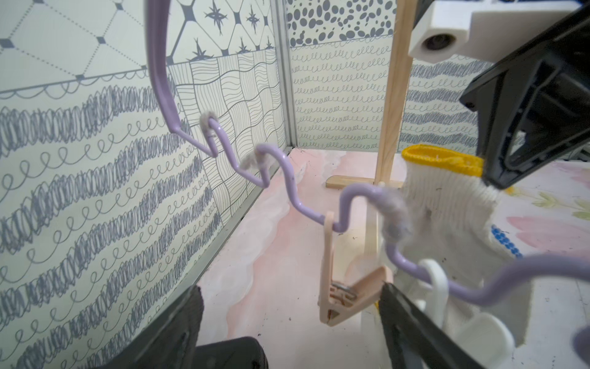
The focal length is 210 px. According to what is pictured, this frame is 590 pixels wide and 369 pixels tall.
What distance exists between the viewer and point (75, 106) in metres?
0.192

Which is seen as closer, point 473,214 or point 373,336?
point 473,214

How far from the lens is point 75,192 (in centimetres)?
19.6

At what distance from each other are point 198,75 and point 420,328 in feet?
1.232

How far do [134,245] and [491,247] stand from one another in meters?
0.352

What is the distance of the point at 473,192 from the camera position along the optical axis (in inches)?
5.80

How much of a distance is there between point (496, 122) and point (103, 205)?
35.8cm

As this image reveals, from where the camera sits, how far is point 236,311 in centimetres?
26.4

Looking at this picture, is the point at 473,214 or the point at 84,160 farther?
the point at 84,160

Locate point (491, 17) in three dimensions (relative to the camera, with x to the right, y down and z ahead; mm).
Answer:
(136, -103, 140)

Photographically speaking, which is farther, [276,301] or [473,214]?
[276,301]

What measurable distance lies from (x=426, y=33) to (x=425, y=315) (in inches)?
6.60

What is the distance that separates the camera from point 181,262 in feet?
1.055

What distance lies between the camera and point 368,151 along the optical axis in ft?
2.180

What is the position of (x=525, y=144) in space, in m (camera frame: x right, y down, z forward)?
(0.185, -0.026, 0.163)

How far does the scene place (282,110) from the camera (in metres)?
0.654

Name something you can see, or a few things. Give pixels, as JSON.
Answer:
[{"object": "empty pink peg", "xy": [348, 287]}]

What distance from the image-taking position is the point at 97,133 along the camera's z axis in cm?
20.9
